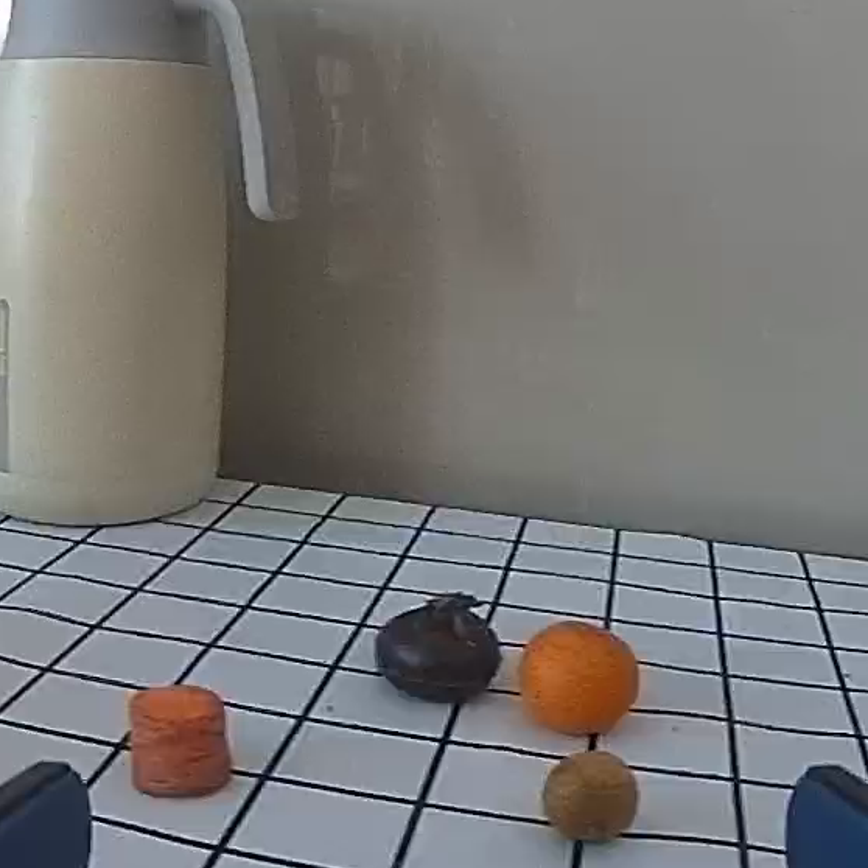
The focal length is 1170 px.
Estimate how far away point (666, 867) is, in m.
0.310
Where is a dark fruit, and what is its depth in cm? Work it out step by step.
Position in the image: (434, 651)
Opposite edges: (387, 680), (490, 628)
Apparent span = √((490 - 387)² + (680 - 628)²) = 115 px
Actual span ≈ 4.0 cm
Depth = focal length × actual span / apparent span = 1170 × 4.0 / 115 = 40.7 cm
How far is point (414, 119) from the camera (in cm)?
59.2
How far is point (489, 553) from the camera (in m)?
0.546
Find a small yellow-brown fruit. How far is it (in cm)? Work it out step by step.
Position in the image: (590, 797)
Opposite edges: (543, 795), (638, 795)
Apparent span = 638 - 543 = 95 px
Actual span ≈ 2.6 cm
Depth = focal length × actual span / apparent span = 1170 × 2.6 / 95 = 32.0 cm
